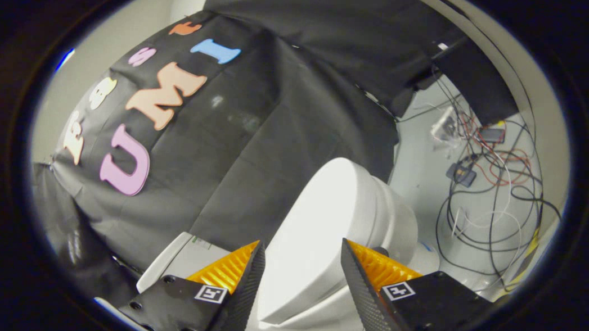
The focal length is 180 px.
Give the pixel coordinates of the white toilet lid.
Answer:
(319,233)

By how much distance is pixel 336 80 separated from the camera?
87.0cm

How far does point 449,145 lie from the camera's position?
1.426 feet

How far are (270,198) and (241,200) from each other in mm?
111

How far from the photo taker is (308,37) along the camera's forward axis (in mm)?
764

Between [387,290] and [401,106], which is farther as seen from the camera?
[401,106]

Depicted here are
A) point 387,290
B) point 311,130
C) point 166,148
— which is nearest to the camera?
point 387,290

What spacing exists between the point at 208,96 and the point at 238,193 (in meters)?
0.476

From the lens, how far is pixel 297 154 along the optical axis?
29.55 inches

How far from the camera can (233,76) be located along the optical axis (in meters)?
0.710

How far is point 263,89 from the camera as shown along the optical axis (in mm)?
750

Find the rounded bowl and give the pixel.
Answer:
[398,223]

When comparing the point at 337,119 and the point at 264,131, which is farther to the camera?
the point at 337,119

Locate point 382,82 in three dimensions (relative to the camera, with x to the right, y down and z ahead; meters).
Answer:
(0.456, -0.513, 0.801)

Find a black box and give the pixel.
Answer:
(475,85)

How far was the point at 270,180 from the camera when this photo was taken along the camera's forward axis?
704 mm

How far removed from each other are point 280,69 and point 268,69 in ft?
0.195

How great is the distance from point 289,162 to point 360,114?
0.474m

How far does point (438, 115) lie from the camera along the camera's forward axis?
0.540 metres

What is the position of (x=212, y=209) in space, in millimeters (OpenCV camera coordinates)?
(-313, 188, 631)
